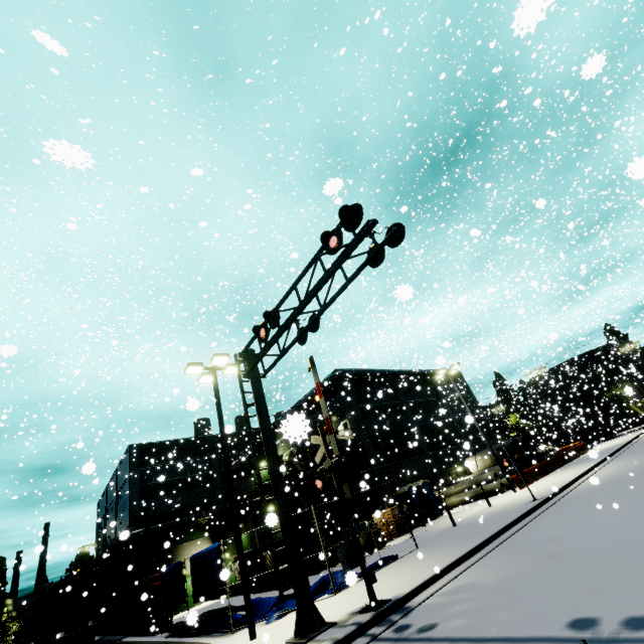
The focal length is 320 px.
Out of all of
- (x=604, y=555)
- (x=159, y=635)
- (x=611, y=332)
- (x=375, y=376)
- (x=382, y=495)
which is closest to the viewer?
(x=604, y=555)

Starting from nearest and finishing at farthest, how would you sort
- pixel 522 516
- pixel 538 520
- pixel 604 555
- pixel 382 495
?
pixel 604 555, pixel 538 520, pixel 522 516, pixel 382 495

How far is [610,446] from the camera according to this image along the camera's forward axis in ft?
103

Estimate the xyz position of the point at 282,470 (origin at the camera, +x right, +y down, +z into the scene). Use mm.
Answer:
(-695, 2595, 5629)

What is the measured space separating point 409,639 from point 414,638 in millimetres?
120

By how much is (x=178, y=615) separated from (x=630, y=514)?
33054mm

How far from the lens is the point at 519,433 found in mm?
56812

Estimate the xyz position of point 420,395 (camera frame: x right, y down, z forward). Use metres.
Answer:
(12.06, 9.09, 39.59)

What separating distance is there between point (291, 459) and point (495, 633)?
22.2ft

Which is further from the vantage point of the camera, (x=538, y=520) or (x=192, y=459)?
(x=192, y=459)

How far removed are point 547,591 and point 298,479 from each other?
29.1 m

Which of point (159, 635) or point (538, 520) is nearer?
point (538, 520)

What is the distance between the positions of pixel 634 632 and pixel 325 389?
28495 mm

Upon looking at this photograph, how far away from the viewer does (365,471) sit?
91.9 ft

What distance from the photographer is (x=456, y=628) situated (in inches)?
259

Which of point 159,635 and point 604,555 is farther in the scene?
point 159,635

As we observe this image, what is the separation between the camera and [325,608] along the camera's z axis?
10.7 meters

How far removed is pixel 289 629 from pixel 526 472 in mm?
22619

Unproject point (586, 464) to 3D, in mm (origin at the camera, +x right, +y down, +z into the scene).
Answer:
(19611, 10571, 23906)

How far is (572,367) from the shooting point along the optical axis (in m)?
52.8

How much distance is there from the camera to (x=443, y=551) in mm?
12570

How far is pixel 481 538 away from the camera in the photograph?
12188mm

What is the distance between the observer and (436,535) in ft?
55.9
